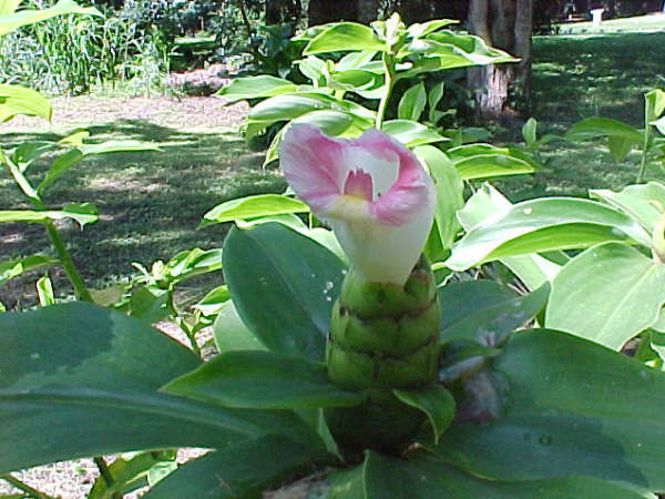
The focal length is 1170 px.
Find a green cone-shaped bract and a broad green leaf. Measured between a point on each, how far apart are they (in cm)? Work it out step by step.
Green cone-shaped bract: at (381, 357), depth ≈ 42.3 cm
Broad green leaf: at (262, 384), depth ≈ 41.6 cm
Gap in the image plane ≈ 4.4 cm
Depth gap = 42.3 - 41.6 = 0.7 cm
Straight-line distance = √(gap in the image plane² + depth gap²) = √(4.4² + 0.7²) = 4.5 cm
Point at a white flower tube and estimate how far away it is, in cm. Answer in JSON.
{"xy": [364, 196], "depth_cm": 40.6}
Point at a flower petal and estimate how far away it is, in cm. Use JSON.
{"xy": [313, 165], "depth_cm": 40.7}
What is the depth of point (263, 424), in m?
0.461
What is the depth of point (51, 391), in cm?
44.8
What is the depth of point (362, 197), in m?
0.406
